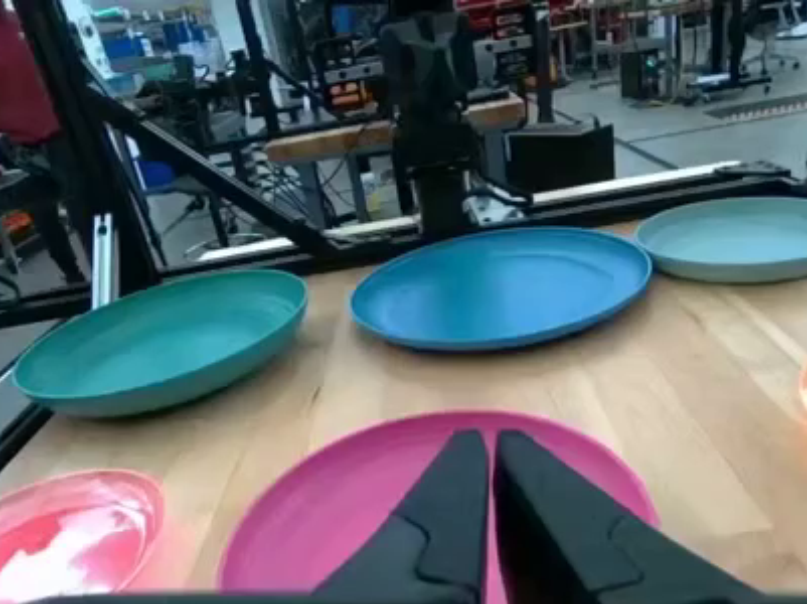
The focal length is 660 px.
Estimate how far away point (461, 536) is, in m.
0.070
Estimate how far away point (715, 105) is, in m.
4.855
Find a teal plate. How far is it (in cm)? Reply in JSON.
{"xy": [164, 345], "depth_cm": 60.0}
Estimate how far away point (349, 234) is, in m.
0.801
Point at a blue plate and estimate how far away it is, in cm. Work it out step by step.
Position in the image: (494, 290)
Edges: (351, 306), (649, 273)
Size in pixels = √((649 − 351)² + (306 − 273)²) = 300 px
True size ≈ 25.3 cm
Depth = focal length × true size ÷ size in pixels = 660 × 25.3 ÷ 300 = 55.7 cm
